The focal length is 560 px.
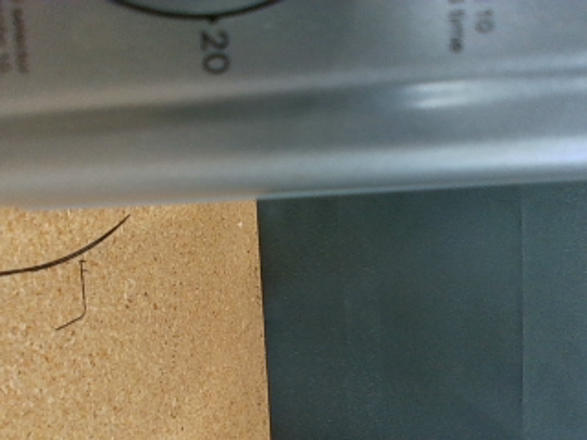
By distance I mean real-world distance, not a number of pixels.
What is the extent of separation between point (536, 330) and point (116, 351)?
28.8 cm

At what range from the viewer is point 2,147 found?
0.201 ft

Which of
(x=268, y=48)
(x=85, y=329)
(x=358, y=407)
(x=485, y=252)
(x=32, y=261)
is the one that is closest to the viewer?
(x=268, y=48)

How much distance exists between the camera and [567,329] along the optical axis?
1.281ft

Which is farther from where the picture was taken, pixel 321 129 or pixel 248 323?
pixel 248 323

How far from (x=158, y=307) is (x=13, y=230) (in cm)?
10.4

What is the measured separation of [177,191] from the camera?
0.062 metres

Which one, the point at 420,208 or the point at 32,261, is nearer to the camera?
the point at 32,261

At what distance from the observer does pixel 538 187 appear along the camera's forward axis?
0.387 metres

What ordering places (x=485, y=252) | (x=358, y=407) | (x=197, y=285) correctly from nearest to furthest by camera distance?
1. (x=197, y=285)
2. (x=485, y=252)
3. (x=358, y=407)

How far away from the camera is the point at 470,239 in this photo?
402mm

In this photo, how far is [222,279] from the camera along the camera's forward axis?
0.366m

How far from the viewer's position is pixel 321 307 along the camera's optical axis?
437mm

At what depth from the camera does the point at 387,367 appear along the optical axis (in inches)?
16.86

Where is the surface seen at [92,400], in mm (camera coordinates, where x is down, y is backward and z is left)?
(74, -228, 85)

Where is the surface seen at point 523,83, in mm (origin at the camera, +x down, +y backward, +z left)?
(-13, -53, -21)

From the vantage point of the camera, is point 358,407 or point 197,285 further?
point 358,407

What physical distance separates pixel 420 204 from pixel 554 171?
1.177 feet

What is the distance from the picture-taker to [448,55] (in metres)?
0.054

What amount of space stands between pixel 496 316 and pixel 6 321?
322 millimetres

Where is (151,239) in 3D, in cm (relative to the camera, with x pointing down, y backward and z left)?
(1.1, -27.6, 7.4)

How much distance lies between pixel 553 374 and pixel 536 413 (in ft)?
0.103

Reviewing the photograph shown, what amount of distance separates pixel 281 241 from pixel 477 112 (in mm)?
389
